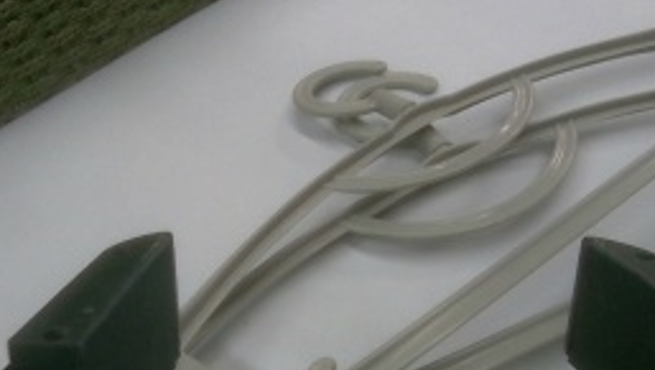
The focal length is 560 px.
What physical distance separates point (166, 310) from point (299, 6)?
0.355m

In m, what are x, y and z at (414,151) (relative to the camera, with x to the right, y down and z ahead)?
(0.044, -0.016, 0.284)

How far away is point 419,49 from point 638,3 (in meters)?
0.138

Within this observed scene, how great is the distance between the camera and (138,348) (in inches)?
3.18

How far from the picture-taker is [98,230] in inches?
10.92

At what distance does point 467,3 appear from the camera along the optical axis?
1.254ft

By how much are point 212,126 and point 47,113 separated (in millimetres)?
119

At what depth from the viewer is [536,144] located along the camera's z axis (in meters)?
0.275

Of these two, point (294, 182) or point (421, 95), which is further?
point (421, 95)

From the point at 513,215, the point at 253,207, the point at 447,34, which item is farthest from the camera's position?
the point at 447,34

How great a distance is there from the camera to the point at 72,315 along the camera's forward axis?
0.233ft

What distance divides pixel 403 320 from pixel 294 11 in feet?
0.879

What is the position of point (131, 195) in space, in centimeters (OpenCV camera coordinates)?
(-10.4, 0.6, 29.3)

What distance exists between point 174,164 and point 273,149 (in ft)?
0.183

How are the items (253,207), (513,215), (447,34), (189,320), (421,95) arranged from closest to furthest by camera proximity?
1. (189,320)
2. (513,215)
3. (253,207)
4. (421,95)
5. (447,34)

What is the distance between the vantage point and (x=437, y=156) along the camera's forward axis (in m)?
0.271

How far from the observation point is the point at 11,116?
35.4 centimetres

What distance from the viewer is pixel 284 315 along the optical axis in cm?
22.7

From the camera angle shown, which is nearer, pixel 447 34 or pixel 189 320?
pixel 189 320

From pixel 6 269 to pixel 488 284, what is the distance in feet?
0.747

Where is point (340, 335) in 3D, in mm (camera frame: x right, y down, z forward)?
(5, 60, 217)

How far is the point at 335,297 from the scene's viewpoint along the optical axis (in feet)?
0.754

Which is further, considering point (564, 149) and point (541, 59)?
point (541, 59)
